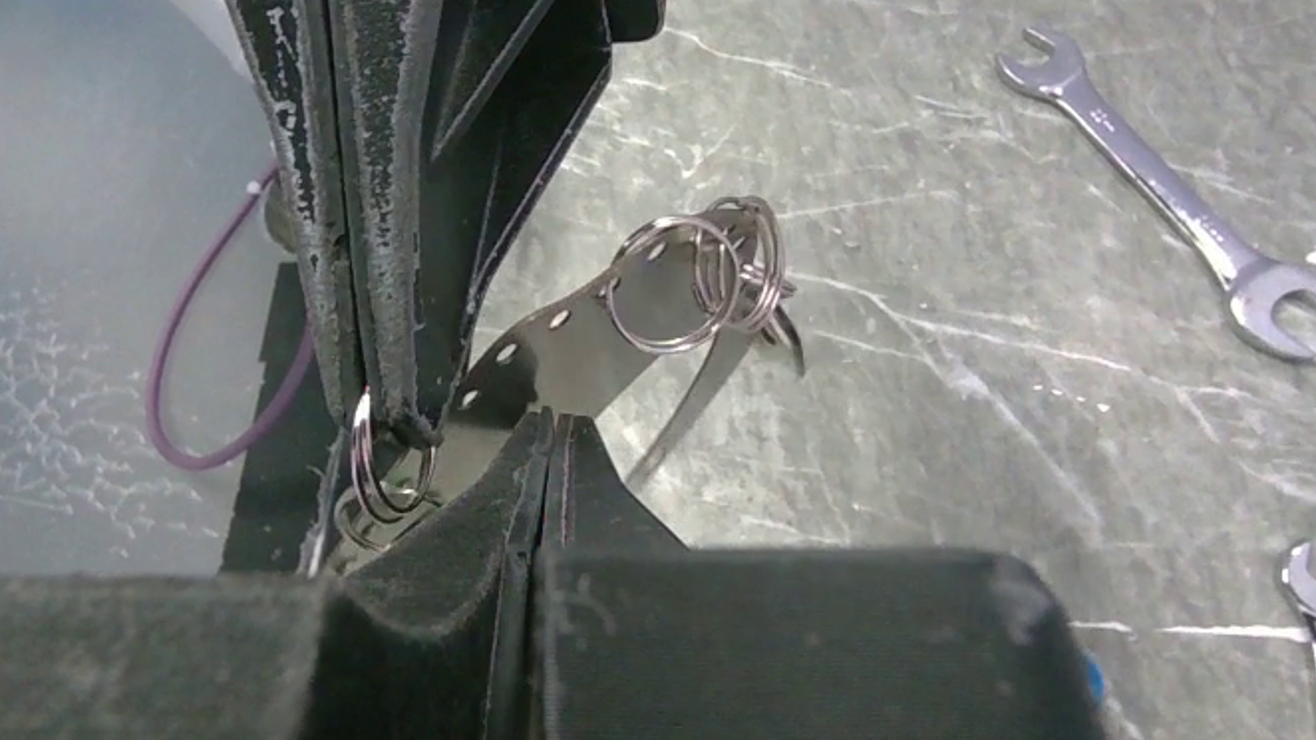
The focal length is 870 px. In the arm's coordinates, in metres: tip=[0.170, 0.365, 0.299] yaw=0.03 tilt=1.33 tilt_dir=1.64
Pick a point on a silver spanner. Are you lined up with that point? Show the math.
Silver spanner: at (1255, 275)
Going straight down, the gripper lands at: (691, 634)
Gap right in the picture ≈ 0.283 m
Gap up in the picture ≈ 0.158 m
Picture right, in the arm's axes = (cos(yaw), sin(yaw)) = (cos(0.03), sin(0.03)) = (1.000, 0.030)
Picture up, in the arm's axes = (-sin(yaw), cos(yaw)) = (-0.030, 1.000)
Move = gap right × picture right + gap up × picture up = 0.283 × (1.000, 0.030) + 0.158 × (-0.030, 1.000) = (0.278, 0.166) m
Goal = tip + move = (0.170, 0.365) + (0.278, 0.166) = (0.448, 0.531) m
Distance to move = √(0.278² + 0.166²) = 0.324 m
Lined up (within 0.02 m)? 0.324 ≥ 0.02, so no
